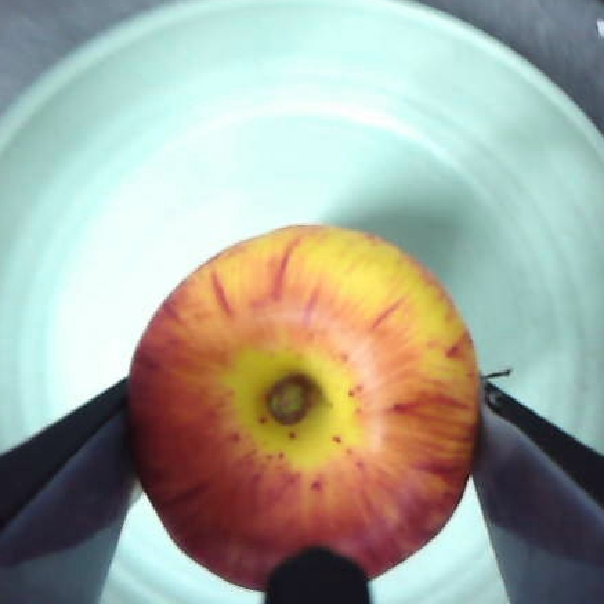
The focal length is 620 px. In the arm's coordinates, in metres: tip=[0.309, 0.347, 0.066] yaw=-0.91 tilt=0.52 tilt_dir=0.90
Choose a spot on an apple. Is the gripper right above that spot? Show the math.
Apple: at (304, 404)
Where the gripper would land: (307, 390)
Offset right in the picture: about 0.003 m
Offset up in the picture: about -0.001 m
Picture right, in the arm's axes = (cos(yaw), sin(yaw)) = (cos(-0.91), sin(-0.91)) = (0.614, -0.790)
Picture up, in the arm's axes = (-sin(yaw), cos(yaw)) = (0.790, 0.614)
Move = offset right * picture right + offset up * picture up = 0.003 * (0.614, -0.790) + (-0.001) * (0.790, 0.614) = (0.001, -0.003) m
New position = tip + move = (0.309, 0.347) + (0.001, -0.003) = (0.310, 0.344) m
Distance to move = sqrt(0.001^2 + (-0.003)^2) = 0.003 m
Lined up (within 0.02 m)? 0.003 < 0.02, so yes
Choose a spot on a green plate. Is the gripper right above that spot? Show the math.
Green plate: at (270, 120)
Where the gripper would land: (307, 390)
Offset right in the picture: about -0.017 m
Offset up in the picture: about 0.076 m
Picture right, in the arm's axes = (cos(yaw), sin(yaw)) = (cos(-0.91), sin(-0.91)) = (0.614, -0.790)
Picture up, in the arm's axes = (-sin(yaw), cos(yaw)) = (0.790, 0.614)
Move = offset right * picture right + offset up * picture up = -0.017 * (0.614, -0.790) + 0.076 * (0.790, 0.614) = (0.050, 0.060) m
New position = tip + move = (0.309, 0.347) + (0.050, 0.060) = (0.359, 0.407) m
Distance to move = sqrt(0.050^2 + 0.060^2) = 0.078 m
Lined up (within 0.02 m)? 0.078 >= 0.02, so no
